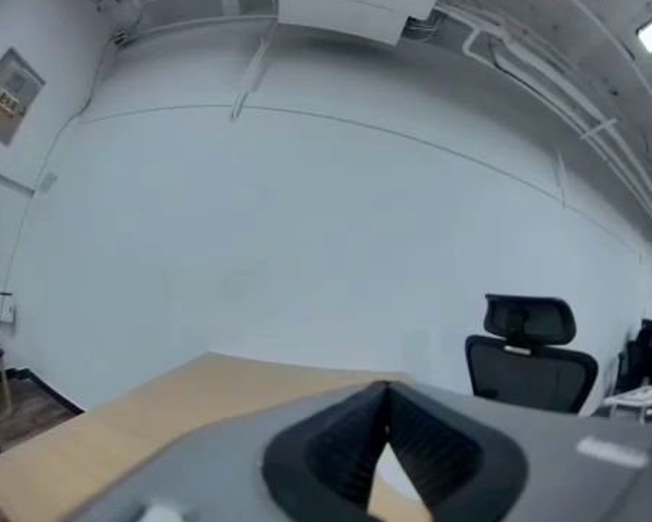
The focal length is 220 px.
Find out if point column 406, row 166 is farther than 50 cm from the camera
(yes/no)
yes
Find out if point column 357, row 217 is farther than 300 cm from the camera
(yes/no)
no
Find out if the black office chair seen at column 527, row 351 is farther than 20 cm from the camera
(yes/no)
yes
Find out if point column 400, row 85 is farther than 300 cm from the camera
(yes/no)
no
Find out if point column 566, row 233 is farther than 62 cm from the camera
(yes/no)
yes
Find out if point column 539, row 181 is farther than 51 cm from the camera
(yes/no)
yes
